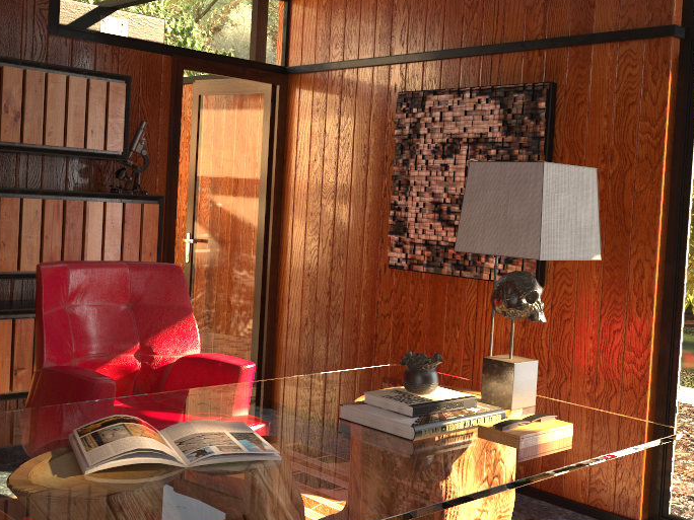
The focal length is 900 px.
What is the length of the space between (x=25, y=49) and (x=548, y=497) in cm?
304

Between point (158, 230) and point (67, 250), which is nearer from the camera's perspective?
point (67, 250)

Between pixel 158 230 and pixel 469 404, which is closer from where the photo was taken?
pixel 469 404

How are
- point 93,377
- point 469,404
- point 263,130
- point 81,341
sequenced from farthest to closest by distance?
1. point 263,130
2. point 81,341
3. point 93,377
4. point 469,404

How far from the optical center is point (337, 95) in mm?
4815

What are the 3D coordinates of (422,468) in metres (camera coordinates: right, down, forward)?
(0.17, 0.47, 2.03)

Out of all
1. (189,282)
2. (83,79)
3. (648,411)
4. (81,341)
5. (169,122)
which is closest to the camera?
(81,341)

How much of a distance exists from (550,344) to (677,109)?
3.60ft

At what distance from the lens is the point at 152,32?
15.0 ft

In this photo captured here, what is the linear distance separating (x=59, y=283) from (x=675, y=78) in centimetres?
241

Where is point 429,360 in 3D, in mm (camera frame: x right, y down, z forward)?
(230, 278, 2494)

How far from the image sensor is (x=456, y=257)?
4.10 meters

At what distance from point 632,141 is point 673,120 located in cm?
17

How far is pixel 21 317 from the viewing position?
155 inches

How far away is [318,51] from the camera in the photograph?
4931 mm

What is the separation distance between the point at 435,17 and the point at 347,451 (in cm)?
272

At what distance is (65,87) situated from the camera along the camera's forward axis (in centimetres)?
394

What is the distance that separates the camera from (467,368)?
4148 millimetres

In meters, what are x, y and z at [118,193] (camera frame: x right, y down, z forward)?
(-1.06, -0.31, 4.25)

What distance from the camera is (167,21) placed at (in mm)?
4618

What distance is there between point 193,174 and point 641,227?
2.97 m

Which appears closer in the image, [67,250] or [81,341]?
[81,341]

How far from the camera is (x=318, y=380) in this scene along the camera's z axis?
116 inches
